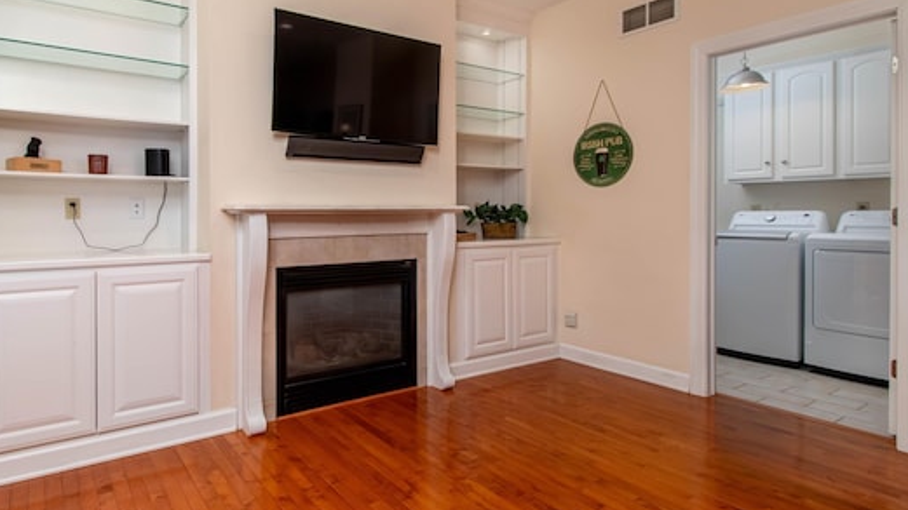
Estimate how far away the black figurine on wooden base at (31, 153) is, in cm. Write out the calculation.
Edges: (5, 161), (62, 164)
Real span ≈ 27.7 cm
Span in the image = sqrt((62 - 5)^2 + (164 - 161)^2) = 57 px
Focal length ≈ 530 px
Distance from the camera = focal length * real span / span in the image = 530 * 27.7 / 57 = 257.6 cm
